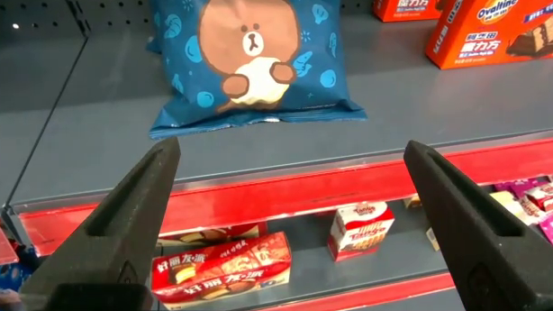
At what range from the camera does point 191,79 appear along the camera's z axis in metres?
0.251

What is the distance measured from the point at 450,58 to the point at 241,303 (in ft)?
1.767

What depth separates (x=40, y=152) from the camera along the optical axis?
275mm

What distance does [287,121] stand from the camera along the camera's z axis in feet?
0.990

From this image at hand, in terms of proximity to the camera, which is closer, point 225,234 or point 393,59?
point 393,59

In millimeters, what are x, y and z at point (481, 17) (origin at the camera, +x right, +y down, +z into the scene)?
(227, -153, 327)

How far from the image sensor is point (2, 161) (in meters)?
0.267

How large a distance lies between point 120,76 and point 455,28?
0.399m

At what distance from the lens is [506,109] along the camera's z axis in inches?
12.55

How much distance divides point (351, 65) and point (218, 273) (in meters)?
0.397

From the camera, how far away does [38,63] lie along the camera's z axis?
0.372 m

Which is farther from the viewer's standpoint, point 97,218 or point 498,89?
point 498,89

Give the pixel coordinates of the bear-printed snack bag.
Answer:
(252, 53)

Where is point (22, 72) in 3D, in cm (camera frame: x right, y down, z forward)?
(-31.4, -10.2, 36.0)

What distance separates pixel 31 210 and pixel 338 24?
0.309 meters

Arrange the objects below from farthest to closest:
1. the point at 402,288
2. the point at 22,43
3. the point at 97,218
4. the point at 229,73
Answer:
1. the point at 402,288
2. the point at 22,43
3. the point at 229,73
4. the point at 97,218

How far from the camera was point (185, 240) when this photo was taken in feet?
1.818

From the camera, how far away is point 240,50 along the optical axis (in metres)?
0.244
